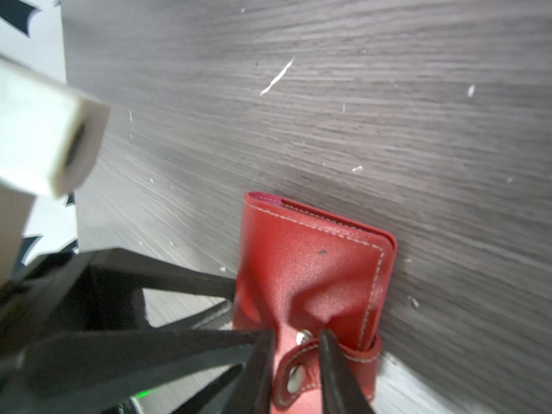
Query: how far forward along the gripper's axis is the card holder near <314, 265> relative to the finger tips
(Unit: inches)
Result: About 0.3 inches
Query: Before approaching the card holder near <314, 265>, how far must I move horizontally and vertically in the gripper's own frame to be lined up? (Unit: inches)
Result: 0.2 inches right and 1.2 inches up
